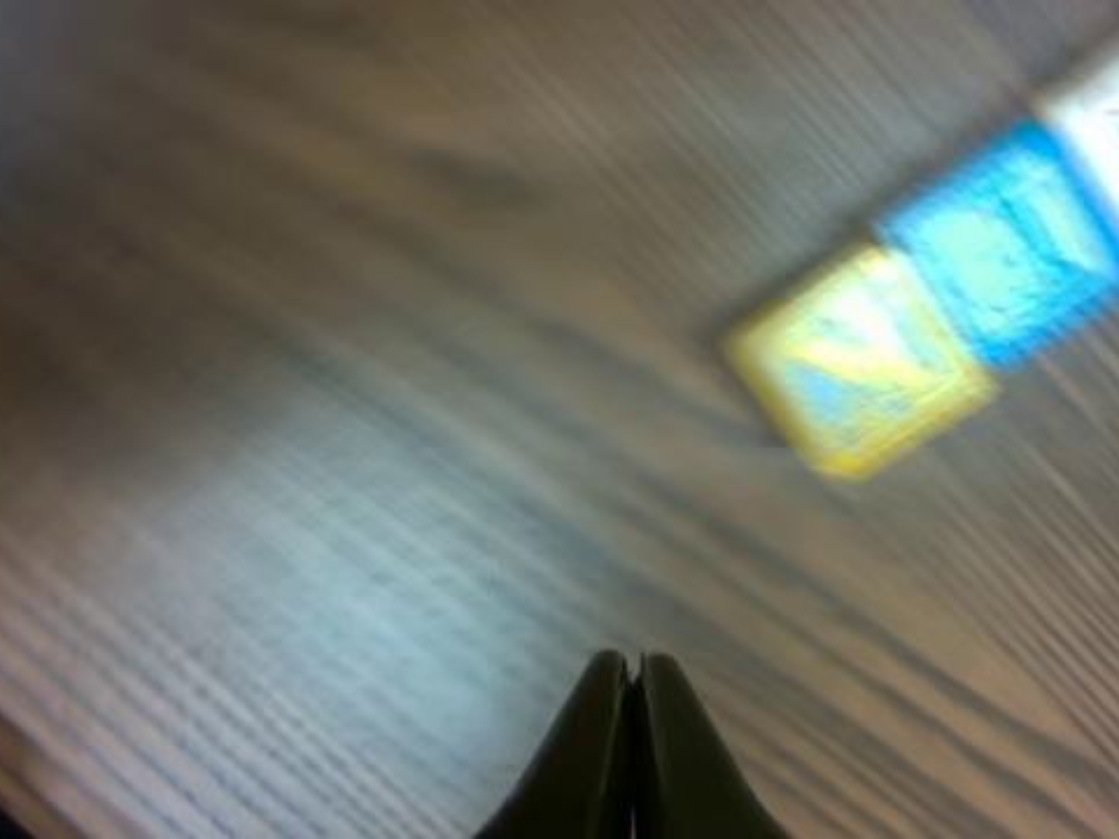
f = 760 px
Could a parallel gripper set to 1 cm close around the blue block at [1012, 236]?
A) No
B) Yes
A)
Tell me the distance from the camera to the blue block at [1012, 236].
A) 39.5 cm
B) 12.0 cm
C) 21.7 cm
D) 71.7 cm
B)
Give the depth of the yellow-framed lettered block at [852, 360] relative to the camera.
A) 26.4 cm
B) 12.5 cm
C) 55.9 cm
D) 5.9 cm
B)
